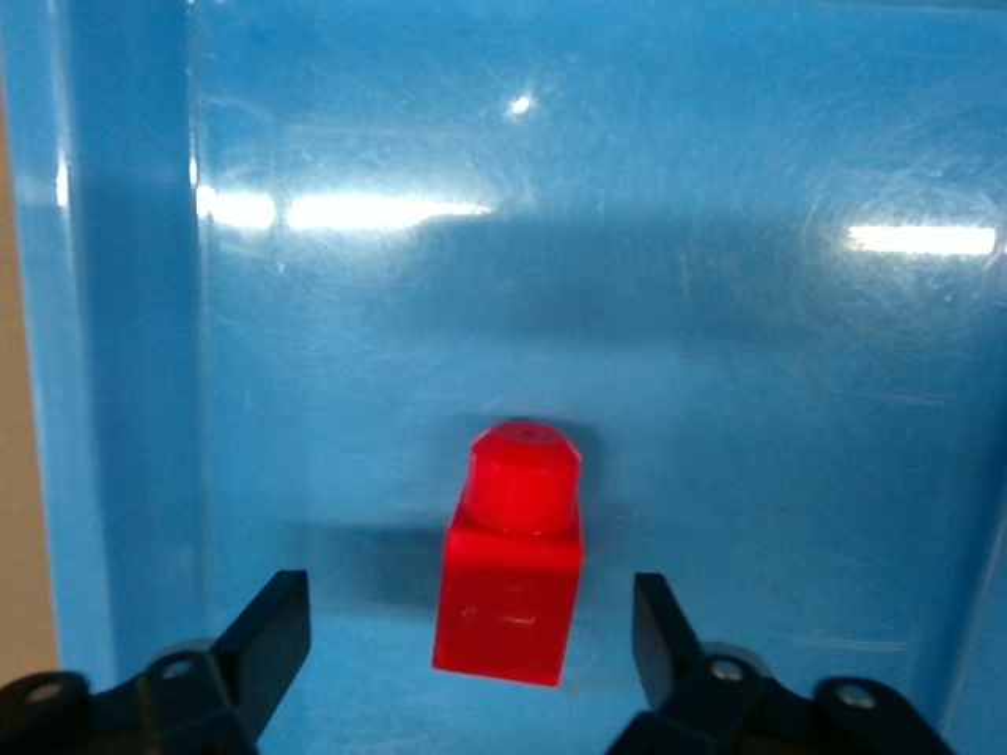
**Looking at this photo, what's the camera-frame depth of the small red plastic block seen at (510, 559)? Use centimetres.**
13.7 cm

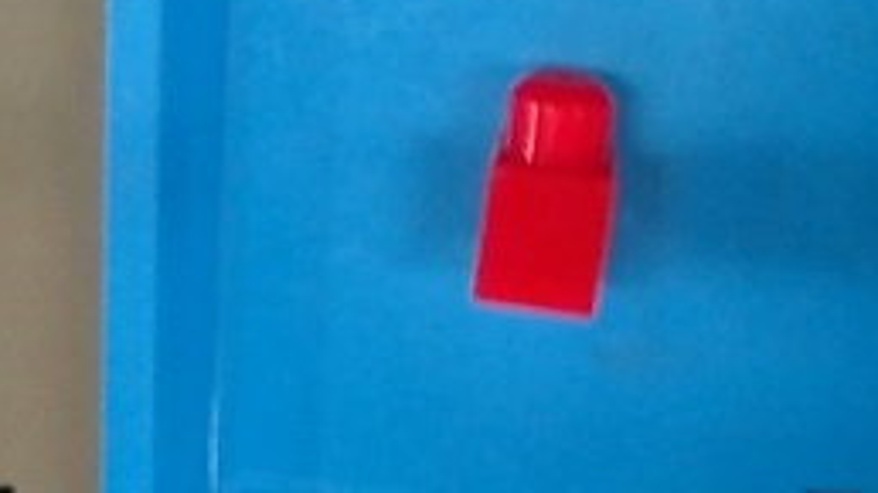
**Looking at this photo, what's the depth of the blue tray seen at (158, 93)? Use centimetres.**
32.9 cm

